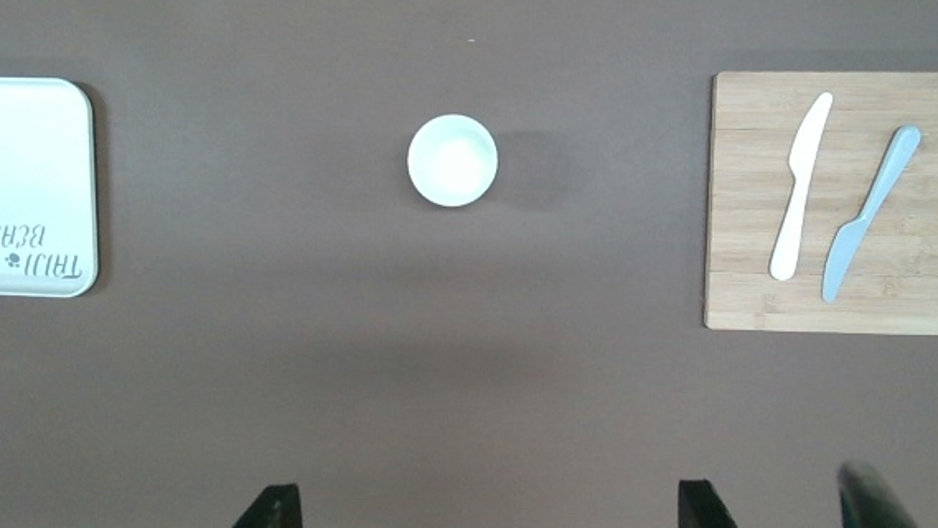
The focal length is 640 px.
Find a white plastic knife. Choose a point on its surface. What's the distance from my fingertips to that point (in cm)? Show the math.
Where the fingertips would meet: pixel (489, 490), depth ≈ 16.4 cm
White plastic knife: pixel (808, 141), depth ≈ 57.1 cm
Ahead = object depth − fingertip depth = 57.1 − 16.4 = 40.7 cm
Right of the fingertips ≈ 26.0 cm
Down from the fingertips ≈ -16.5 cm
Straight-line distance = √(ahead² + right² + down²) = √(40.7² + 26.0² + (-16.5)²) = 51.0 cm
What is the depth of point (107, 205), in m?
0.646
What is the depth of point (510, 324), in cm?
62.6
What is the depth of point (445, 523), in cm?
65.1
